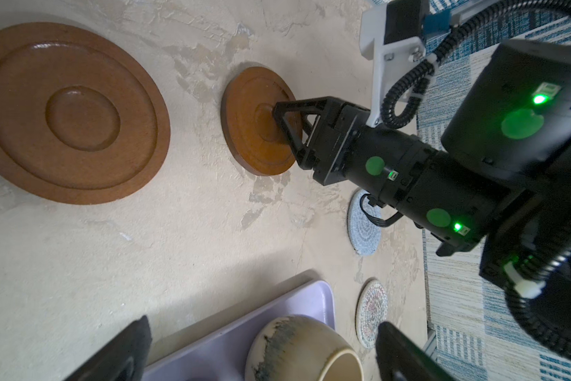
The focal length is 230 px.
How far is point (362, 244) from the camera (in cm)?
38.9
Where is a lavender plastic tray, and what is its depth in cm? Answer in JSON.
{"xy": [213, 358], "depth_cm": 21.9}
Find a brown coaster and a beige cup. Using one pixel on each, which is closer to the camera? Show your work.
Brown coaster: at (63, 113), depth ≈ 15.1 cm
Beige cup: at (304, 371), depth ≈ 18.1 cm
Depths: 15.1 < 18.1
Answer: brown coaster
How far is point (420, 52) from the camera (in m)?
0.176
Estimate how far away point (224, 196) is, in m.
0.231
